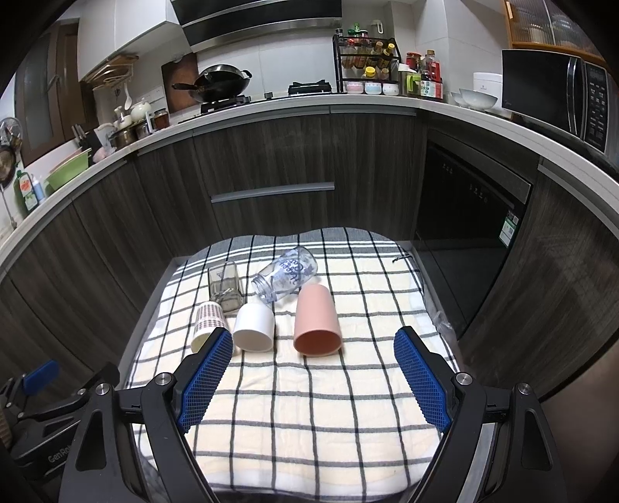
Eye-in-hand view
<question>What's the z-distance of the spot at pixel (117, 349) from the camera? Report lengths in m.</question>
<answer>0.743 m</answer>
<question>What distance is the spot at pixel (290, 386) from the camera at? Report lengths in m.</question>
<answer>0.329 m</answer>
<question>So how far away from us is the spot at pixel (287, 372) in this picture? Report lengths in m.</question>
<answer>0.349 m</answer>
<question>Which lies at the greater depth: the spot at pixel (387, 199) or the spot at pixel (507, 247)?</question>
<answer>the spot at pixel (387, 199)</answer>
<question>Work out how far the spot at pixel (119, 302) is from the camera's viewpoint. Report lengths in m.</question>
<answer>0.807 m</answer>
<question>What depth does the camera see the spot at pixel (236, 177) at? Report lengths in m.</question>
<answer>0.986 m</answer>
<question>Could you work out the distance between the spot at pixel (507, 247) and the spot at pixel (387, 199)? Report lengths in m.</question>
<answer>0.680 m</answer>
